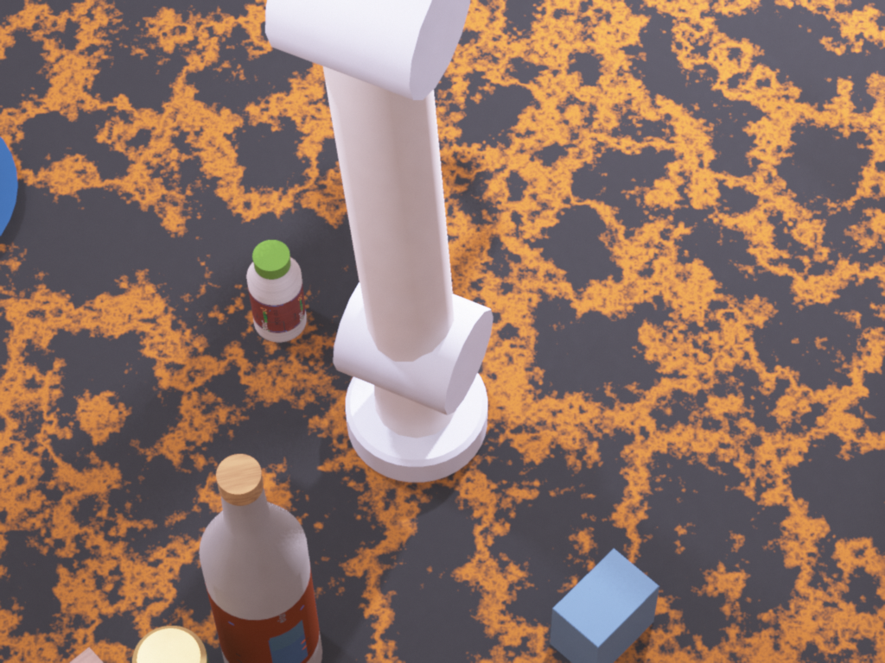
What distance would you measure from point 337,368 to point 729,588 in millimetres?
353

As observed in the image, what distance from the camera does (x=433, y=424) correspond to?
5.948ft

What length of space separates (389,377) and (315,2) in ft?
1.530

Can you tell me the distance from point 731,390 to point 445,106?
0.376 meters

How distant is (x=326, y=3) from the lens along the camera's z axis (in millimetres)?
1325

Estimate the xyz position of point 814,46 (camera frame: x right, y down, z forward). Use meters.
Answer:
(0.337, -0.258, 2.069)

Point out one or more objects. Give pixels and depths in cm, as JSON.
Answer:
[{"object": "block", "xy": [604, 612], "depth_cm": 171.1}]

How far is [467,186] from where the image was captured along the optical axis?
1994 mm

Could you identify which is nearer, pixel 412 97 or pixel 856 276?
pixel 412 97

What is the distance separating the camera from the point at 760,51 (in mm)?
2066

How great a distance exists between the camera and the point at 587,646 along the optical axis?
67.39 inches

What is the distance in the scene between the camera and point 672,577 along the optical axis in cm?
179.9

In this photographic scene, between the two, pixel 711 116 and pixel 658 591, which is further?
pixel 711 116

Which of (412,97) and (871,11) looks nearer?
(412,97)

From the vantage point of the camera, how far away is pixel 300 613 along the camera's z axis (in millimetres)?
1647

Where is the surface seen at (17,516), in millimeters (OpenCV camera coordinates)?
(-340, 149, 1833)

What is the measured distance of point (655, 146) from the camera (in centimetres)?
201.3

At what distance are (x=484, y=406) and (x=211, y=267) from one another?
0.923 feet
